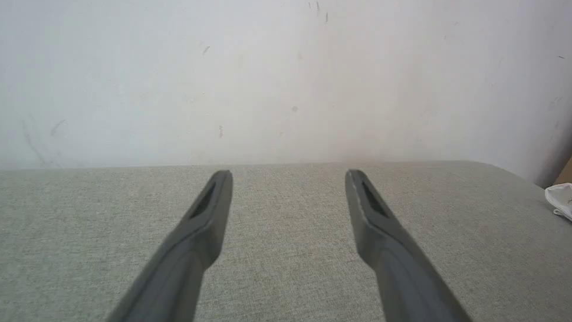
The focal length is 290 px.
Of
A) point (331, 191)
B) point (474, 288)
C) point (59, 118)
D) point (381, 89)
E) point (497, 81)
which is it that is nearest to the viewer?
point (474, 288)

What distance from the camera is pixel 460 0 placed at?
477 millimetres

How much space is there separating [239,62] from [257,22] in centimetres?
6.3

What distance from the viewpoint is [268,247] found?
0.238 m

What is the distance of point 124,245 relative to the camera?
222 millimetres

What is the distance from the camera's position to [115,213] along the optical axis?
256 millimetres

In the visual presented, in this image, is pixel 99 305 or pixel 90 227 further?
pixel 90 227

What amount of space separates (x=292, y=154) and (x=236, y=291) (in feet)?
1.168

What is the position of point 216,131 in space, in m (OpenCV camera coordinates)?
(-0.111, -0.047, 0.469)

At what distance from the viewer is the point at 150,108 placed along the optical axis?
419 mm

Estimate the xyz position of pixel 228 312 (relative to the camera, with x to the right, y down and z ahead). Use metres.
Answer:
(-0.035, 0.092, 0.185)

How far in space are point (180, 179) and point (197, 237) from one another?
268mm

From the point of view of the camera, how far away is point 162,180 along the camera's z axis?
31.8cm

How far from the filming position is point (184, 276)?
6.7cm

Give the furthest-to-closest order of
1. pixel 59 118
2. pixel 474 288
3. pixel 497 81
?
1. pixel 497 81
2. pixel 59 118
3. pixel 474 288

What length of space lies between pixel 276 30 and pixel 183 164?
0.843 feet

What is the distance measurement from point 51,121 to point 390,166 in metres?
0.481

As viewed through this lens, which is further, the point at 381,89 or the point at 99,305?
the point at 381,89

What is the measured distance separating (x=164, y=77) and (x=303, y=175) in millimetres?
237

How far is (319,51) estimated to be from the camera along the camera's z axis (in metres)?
0.450

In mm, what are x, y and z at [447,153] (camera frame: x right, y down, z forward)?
(387, -19, 680)

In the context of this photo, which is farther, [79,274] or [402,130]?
[402,130]

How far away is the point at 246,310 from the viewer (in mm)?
188
